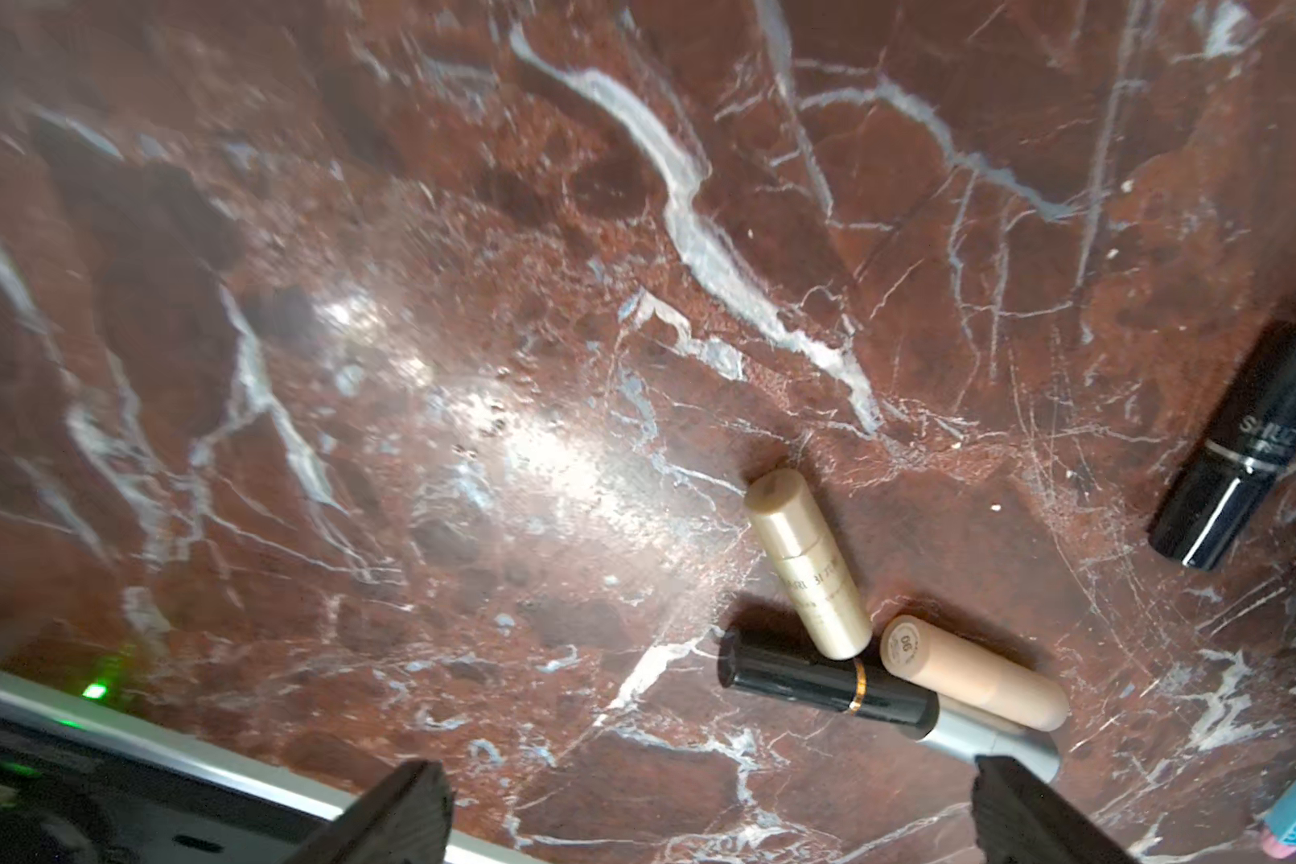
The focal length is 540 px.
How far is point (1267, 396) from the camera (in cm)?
16.1
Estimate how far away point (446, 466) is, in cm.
15.1
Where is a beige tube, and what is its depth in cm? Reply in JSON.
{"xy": [792, 531], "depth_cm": 15.3}
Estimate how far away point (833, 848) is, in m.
0.272
